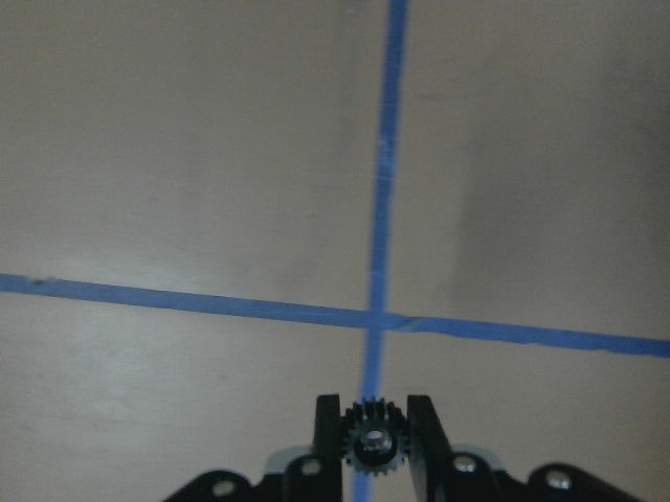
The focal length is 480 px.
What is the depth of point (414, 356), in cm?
26.3
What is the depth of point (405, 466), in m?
0.27
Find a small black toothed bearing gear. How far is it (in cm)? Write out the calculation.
Pixel: (375, 426)
Opposite edges: (375, 400), (375, 475)
Apparent span = 475 - 400 = 75 px
Physical span ≈ 2.3 cm
Distance from the camera = focal length × physical span / apparent span = 480 × 2.3 / 75 = 14.7 cm
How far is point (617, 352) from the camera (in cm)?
26.1
